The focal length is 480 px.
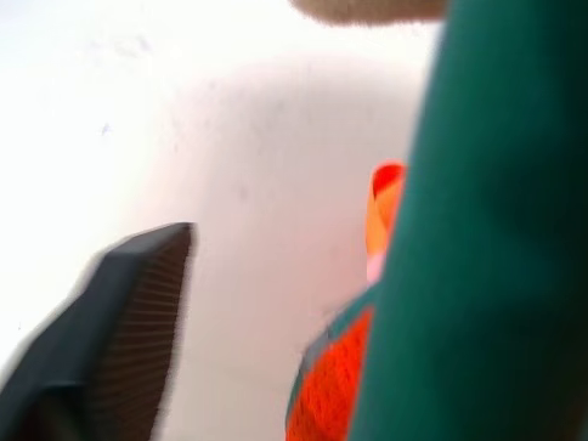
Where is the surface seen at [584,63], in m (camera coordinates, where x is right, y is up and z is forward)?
(0.026, 0.014, 0.042)

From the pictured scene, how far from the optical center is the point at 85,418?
61mm

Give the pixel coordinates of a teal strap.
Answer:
(504, 202)

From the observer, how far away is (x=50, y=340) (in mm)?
64

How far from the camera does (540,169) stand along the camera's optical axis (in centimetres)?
4.4

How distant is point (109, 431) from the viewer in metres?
0.064

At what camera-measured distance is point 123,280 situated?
7.1 cm

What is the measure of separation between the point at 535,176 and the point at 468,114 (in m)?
0.010

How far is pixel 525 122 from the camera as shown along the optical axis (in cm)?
4.4

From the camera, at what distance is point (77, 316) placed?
66mm

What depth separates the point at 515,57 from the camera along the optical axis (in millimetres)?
45

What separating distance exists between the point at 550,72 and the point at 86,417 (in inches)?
2.57

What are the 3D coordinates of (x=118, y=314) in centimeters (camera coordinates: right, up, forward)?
(-2.4, -1.3, 6.7)

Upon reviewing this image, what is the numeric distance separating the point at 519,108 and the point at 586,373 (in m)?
0.032
